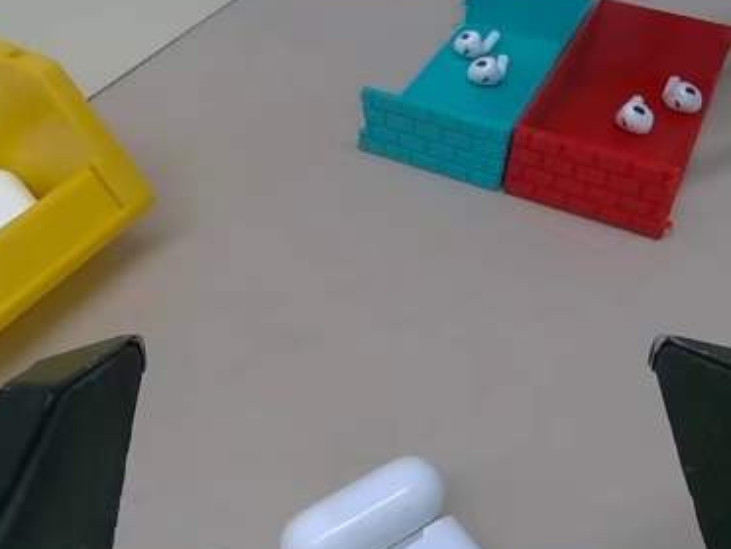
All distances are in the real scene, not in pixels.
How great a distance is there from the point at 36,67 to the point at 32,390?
0.227 m

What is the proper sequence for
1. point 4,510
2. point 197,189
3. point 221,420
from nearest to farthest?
1. point 4,510
2. point 221,420
3. point 197,189

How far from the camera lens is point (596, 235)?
328mm

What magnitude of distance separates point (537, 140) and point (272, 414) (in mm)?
159

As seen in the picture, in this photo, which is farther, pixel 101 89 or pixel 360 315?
pixel 101 89

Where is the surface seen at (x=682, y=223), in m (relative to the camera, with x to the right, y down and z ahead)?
(0.134, -0.021, 0.334)

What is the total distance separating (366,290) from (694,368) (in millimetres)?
208

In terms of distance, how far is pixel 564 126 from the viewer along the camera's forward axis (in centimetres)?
38.0

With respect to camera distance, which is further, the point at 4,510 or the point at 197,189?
the point at 197,189

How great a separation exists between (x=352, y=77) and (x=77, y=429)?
1.179ft

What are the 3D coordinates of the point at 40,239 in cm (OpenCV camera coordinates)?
(-11.2, -1.2, 26.1)

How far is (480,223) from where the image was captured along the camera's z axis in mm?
331

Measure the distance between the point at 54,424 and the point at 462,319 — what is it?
22.8 centimetres

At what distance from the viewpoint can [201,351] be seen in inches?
10.64

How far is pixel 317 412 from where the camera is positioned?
0.254 metres

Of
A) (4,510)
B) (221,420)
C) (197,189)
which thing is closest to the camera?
(4,510)

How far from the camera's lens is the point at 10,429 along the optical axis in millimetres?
68

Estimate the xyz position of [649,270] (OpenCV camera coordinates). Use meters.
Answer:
(0.112, -0.001, 0.312)

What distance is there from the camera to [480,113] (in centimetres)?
38.5

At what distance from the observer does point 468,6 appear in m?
0.444

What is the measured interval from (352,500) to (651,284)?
0.544 ft

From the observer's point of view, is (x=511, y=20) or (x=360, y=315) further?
(x=511, y=20)

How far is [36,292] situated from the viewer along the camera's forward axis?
255 millimetres
